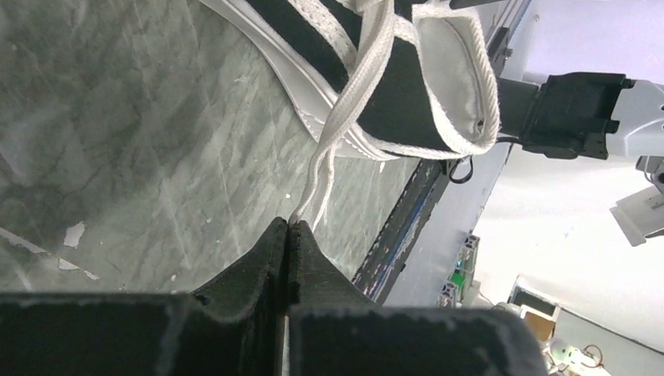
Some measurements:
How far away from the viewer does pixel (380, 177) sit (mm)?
341 mm

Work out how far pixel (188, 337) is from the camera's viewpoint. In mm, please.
36 mm

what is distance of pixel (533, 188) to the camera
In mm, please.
1464 mm

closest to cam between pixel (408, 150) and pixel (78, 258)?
pixel (78, 258)

